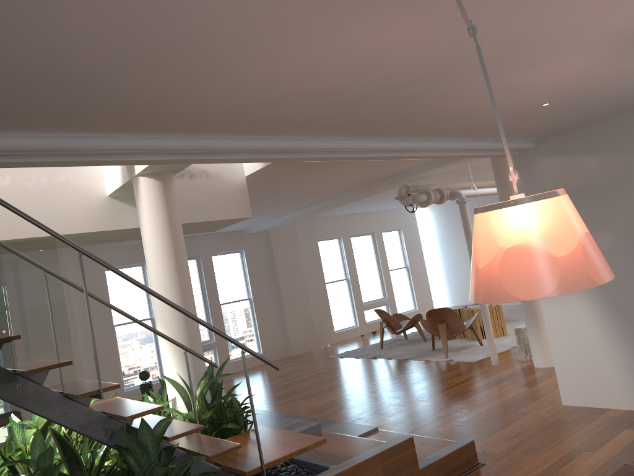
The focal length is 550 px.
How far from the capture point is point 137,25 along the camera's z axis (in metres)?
1.61

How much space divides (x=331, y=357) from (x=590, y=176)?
6560 millimetres

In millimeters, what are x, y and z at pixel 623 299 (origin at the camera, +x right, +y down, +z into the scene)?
(2450, 493, 4394)

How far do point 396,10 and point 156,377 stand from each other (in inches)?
358

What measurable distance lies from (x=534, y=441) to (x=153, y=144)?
3479 millimetres

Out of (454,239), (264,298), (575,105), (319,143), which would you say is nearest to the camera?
(319,143)

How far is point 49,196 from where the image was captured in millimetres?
4627

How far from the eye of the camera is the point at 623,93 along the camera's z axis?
369 cm

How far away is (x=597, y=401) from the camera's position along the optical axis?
15.2 ft

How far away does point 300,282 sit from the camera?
11.7 m

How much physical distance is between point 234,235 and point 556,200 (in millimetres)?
10035

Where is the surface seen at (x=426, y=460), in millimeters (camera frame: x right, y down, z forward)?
(754, 1523, 3767)

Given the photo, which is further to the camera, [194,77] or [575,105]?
[575,105]

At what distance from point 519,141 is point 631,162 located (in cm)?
87

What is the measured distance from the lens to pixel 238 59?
198cm

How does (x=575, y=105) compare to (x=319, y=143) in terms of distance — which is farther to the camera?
(x=575, y=105)

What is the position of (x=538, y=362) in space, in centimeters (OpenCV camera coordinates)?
(259, 145, 642)

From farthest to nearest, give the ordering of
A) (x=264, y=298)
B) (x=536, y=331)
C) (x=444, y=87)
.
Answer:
(x=264, y=298), (x=536, y=331), (x=444, y=87)

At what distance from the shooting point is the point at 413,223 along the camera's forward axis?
14.4 meters

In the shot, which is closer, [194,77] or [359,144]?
[194,77]

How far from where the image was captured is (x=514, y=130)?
4232 millimetres

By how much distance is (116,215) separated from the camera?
4.94 m

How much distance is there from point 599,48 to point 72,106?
7.83 feet
